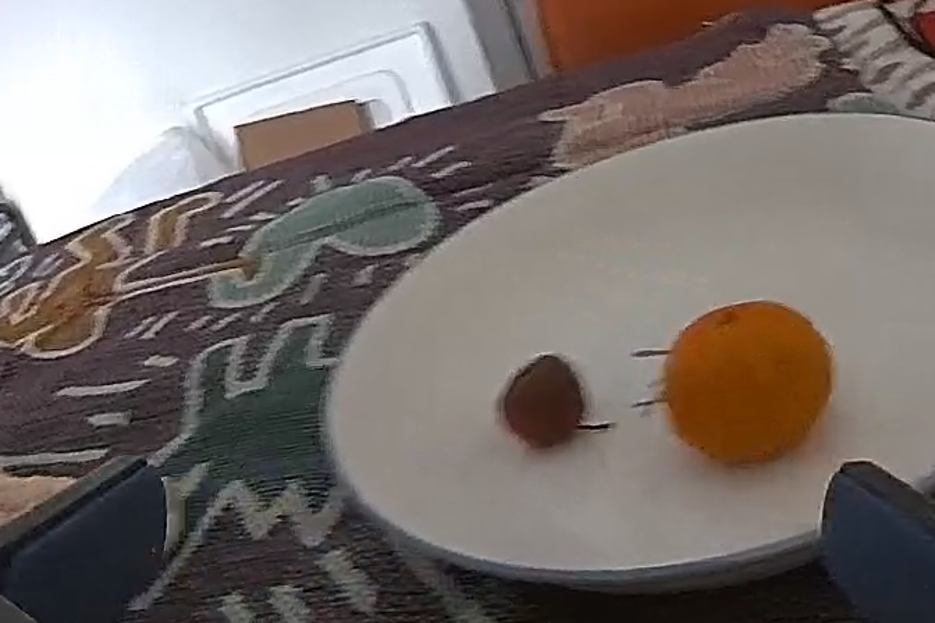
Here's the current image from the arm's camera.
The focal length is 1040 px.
Input: Suppose the picture is shown in a mirror. Does the plate near (931, 249) then appear on the left?
Output: yes
Input: If the image is split into two equal columns numbered 0 and 1 from the right, which holds the plate near (931, 249), column 0 or column 1?
Output: column 0
